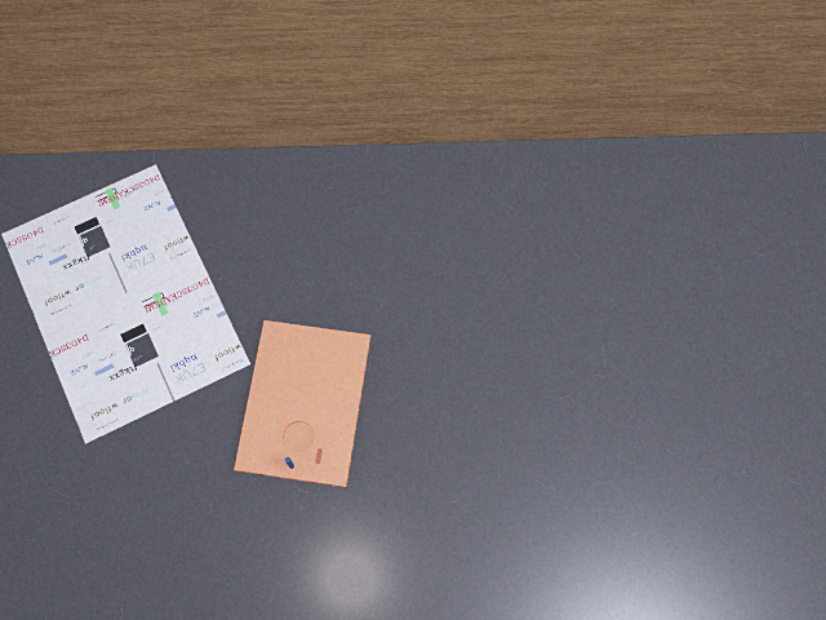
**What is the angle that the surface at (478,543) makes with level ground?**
0°

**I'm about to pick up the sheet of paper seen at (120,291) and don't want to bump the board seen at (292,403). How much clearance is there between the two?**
0.007 m

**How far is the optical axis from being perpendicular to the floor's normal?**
71°

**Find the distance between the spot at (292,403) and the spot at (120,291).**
0.259 m

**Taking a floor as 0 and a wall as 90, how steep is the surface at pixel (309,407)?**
0°

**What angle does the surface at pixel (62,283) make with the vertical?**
90°

